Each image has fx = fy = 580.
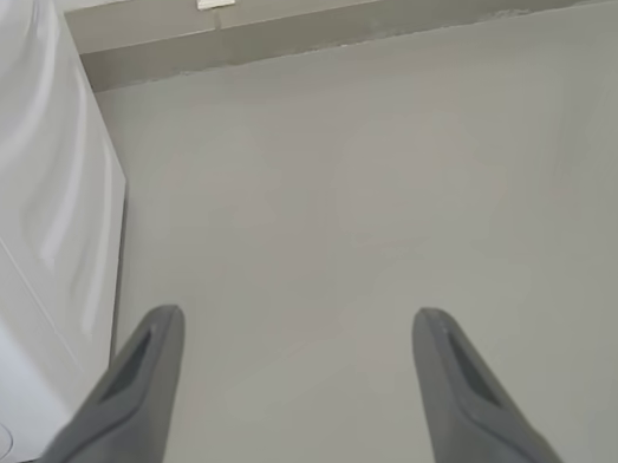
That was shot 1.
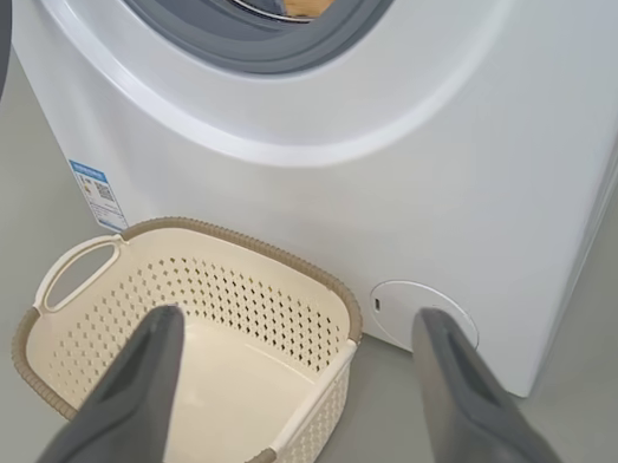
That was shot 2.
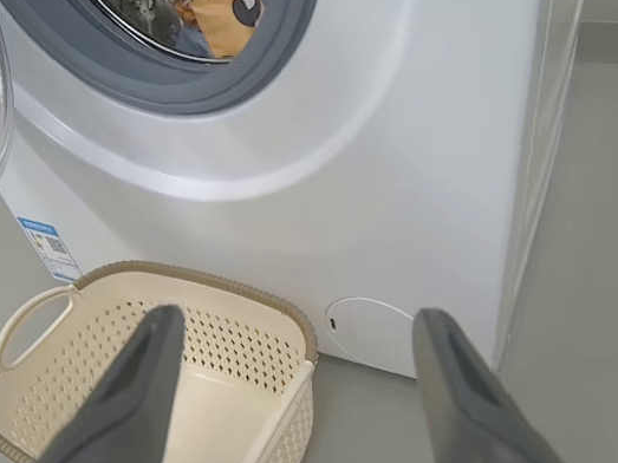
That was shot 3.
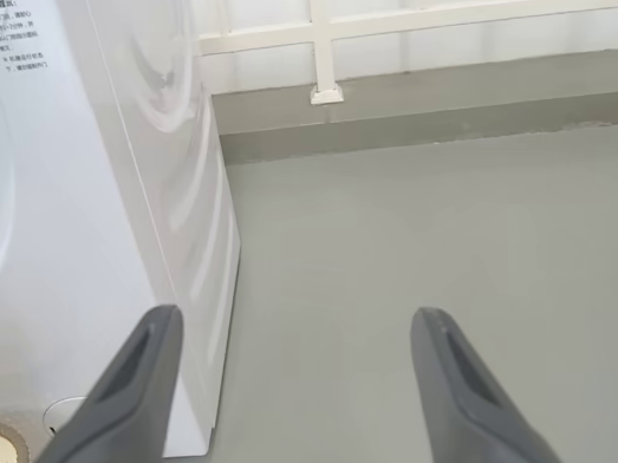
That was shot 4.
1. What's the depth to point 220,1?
1083 mm.
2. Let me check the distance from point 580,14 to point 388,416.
996 mm.
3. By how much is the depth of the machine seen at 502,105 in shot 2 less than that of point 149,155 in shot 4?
148 mm.
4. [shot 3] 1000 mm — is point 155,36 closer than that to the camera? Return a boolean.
True
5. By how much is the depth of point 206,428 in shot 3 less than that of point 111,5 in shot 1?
463 mm.
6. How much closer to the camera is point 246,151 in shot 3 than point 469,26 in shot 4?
744 mm.
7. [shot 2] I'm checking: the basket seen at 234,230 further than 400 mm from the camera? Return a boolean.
True
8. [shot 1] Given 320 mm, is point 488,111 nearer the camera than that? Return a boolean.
False
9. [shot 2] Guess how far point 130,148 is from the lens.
584 mm.
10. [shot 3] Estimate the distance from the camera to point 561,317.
595 mm.
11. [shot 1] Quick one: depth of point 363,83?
867 mm.
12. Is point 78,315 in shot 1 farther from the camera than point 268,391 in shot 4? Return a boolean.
False
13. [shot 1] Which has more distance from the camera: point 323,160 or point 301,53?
Point 301,53.
